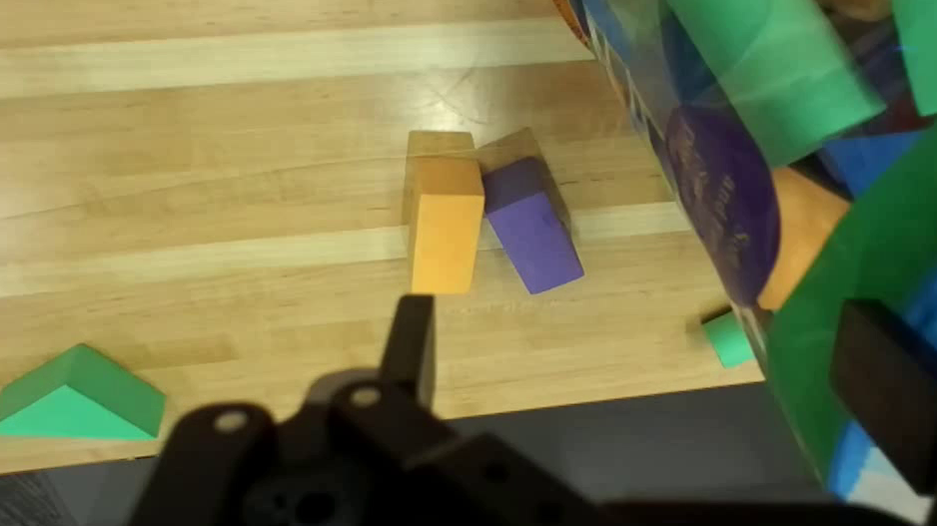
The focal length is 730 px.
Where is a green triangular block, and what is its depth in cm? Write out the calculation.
Pixel: (74, 396)
Opposite edges: (73, 438), (77, 345)
Span in pixels = √((77 - 73)² + (438 - 345)²) = 93 px
Physical span ≈ 6.1 cm
Depth = focal length × physical span / span in pixels = 730 × 6.1 / 93 = 47.9 cm
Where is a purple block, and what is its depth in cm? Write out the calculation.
Pixel: (534, 229)
Opposite edges: (506, 163), (556, 287)
Span in pixels = √((556 - 506)² + (287 - 163)²) = 134 px
Physical span ≈ 8.3 cm
Depth = focal length × physical span / span in pixels = 730 × 8.3 / 134 = 45.2 cm
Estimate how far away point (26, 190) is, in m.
0.407
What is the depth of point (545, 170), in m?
0.458
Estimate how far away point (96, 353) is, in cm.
48.2
